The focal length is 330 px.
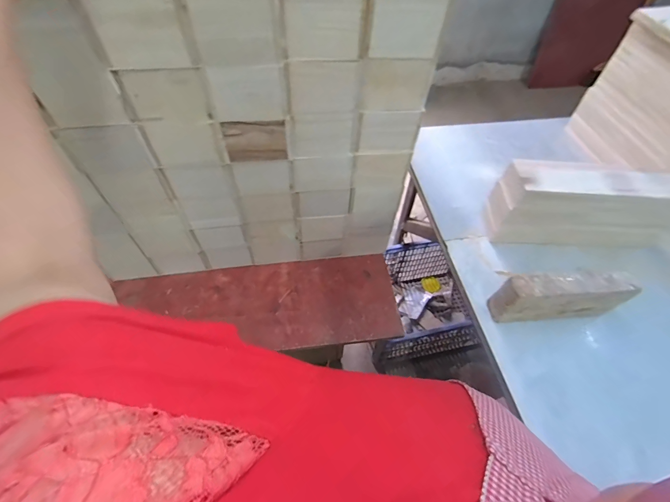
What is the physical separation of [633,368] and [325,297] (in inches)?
24.79

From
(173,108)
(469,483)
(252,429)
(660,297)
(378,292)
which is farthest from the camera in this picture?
(378,292)

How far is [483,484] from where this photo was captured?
0.550ft

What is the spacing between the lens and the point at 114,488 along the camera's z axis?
10.6 cm

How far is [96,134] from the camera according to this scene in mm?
544

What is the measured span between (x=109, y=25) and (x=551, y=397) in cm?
84.6

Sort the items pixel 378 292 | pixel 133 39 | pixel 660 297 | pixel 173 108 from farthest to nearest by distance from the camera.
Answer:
pixel 378 292, pixel 660 297, pixel 173 108, pixel 133 39

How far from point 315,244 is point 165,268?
0.406 metres

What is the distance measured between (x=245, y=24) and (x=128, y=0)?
0.143 meters

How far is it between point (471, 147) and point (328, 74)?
0.516 meters

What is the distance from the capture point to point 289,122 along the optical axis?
23.17 inches

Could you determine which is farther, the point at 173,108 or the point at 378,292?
the point at 378,292

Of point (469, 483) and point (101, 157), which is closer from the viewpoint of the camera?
point (469, 483)

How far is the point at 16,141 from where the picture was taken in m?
0.217

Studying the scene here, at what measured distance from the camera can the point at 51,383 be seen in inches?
5.81

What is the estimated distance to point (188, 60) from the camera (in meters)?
0.484

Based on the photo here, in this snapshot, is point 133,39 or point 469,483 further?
point 133,39

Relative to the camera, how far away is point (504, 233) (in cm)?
67.2

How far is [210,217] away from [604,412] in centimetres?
81.8

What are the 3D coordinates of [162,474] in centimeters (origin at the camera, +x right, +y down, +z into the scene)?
(-5.9, 7.7, 11.3)

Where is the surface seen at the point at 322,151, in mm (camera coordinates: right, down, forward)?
(-24, -196, 652)

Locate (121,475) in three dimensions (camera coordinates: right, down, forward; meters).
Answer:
(-0.071, 0.075, 0.110)

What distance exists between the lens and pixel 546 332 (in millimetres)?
590
